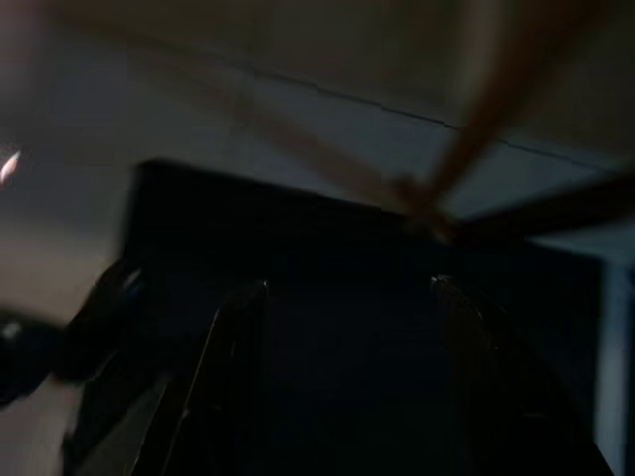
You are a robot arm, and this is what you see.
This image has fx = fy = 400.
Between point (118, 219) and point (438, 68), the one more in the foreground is point (118, 219).
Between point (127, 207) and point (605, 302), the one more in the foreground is point (127, 207).
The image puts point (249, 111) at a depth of 736 mm.
